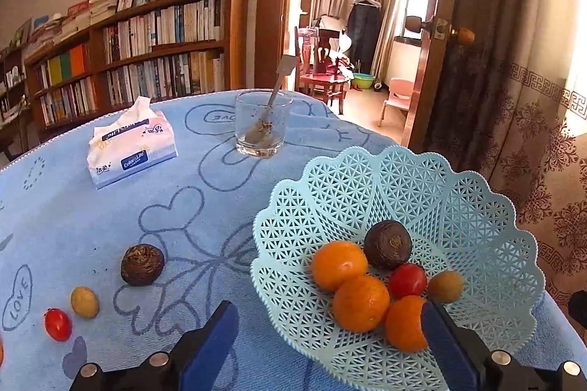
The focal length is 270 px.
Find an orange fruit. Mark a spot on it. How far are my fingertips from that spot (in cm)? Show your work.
Where the fingertips would meet: pixel (328, 300), depth ≈ 13.1 cm
Orange fruit: pixel (360, 304), depth ≈ 16.5 cm
Forward = object depth − fingertip depth = 16.5 − 13.1 = 3.4 cm
Right of the fingertips ≈ 2.0 cm
Down from the fingertips ≈ 1.2 cm
Straight-line distance = √(forward² + right² + down²) = √(3.4² + 2.0² + 1.2²) = 4.1 cm
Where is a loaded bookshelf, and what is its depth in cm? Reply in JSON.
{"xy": [182, 45], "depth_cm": 89.0}
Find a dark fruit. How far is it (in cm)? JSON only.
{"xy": [388, 241], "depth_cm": 20.6}
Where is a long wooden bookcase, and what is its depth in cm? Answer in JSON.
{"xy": [234, 6], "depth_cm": 78.8}
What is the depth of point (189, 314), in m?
0.176
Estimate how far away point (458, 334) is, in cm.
8.0
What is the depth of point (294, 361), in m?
0.163
